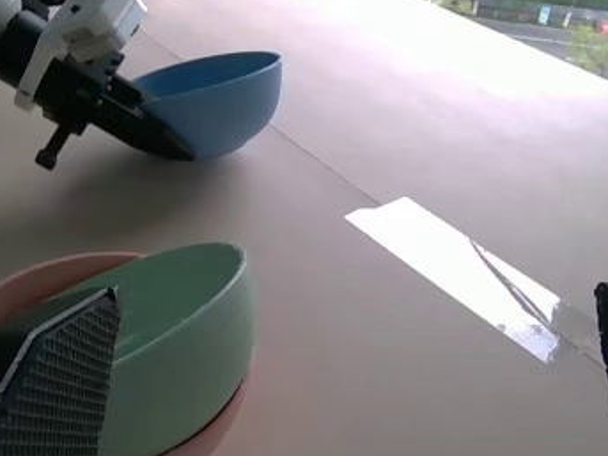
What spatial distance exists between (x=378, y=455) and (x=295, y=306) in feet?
0.35

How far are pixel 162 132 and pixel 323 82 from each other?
0.23m

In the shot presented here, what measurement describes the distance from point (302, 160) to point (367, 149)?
0.06 metres

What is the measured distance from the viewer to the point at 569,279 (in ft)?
1.44

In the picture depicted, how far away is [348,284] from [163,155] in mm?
165

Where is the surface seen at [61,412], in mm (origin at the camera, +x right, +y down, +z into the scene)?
(-28, 21, 79)

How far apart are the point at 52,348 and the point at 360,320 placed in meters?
0.33

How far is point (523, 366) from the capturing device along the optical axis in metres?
0.38

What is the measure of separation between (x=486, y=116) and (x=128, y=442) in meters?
0.48

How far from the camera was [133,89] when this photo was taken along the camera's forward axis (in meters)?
0.46

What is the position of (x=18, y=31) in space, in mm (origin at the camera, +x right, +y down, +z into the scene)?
(-172, -119, 418)

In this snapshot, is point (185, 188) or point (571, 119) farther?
point (571, 119)

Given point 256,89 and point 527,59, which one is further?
point 527,59

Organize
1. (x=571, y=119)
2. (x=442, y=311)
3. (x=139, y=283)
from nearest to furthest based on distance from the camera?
(x=139, y=283)
(x=442, y=311)
(x=571, y=119)

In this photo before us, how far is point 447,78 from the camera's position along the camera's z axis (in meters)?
0.69

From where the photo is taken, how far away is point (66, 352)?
81mm

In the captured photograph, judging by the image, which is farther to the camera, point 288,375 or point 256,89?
point 256,89

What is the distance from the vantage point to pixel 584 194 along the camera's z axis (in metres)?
0.53

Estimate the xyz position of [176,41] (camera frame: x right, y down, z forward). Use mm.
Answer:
(-129, -188, 708)

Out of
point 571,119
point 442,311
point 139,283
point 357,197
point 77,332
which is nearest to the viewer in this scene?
point 77,332

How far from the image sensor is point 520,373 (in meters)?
0.37

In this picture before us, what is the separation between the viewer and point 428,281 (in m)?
0.43

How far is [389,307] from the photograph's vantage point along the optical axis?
1.330 ft
